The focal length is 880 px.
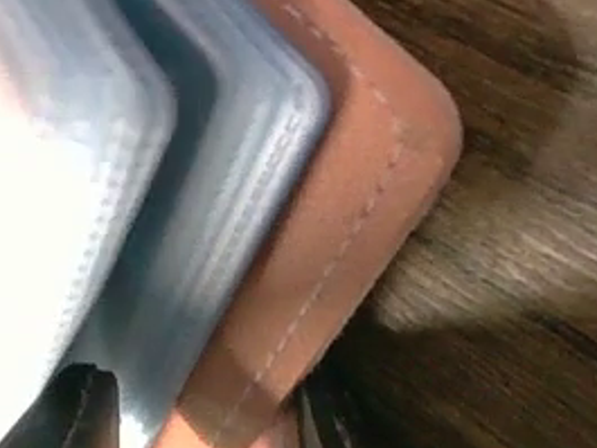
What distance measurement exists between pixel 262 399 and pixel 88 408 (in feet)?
0.05

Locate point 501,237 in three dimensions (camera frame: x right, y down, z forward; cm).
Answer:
(1.7, 0.1, 7.8)

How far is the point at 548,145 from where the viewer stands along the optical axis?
71 millimetres

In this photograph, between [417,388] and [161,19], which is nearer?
[161,19]

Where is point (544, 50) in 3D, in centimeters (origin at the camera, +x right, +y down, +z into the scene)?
(1.8, -1.3, 6.8)

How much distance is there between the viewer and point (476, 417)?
0.288ft

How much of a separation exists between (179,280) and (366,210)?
0.068 ft

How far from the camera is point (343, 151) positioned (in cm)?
6.7

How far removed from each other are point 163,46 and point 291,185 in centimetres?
1.6

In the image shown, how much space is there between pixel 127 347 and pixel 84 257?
0.050ft

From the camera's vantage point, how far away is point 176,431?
0.310 feet

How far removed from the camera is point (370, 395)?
0.315ft

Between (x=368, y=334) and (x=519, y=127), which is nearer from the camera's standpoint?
(x=519, y=127)

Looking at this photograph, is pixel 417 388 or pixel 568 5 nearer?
pixel 568 5

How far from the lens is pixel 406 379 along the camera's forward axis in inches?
3.61

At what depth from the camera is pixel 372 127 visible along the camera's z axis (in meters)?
0.07

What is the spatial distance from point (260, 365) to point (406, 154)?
2.8cm

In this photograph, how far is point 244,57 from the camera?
0.07m

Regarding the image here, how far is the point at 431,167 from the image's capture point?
0.07 meters

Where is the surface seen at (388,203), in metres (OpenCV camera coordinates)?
(0.007, -0.002, 0.068)
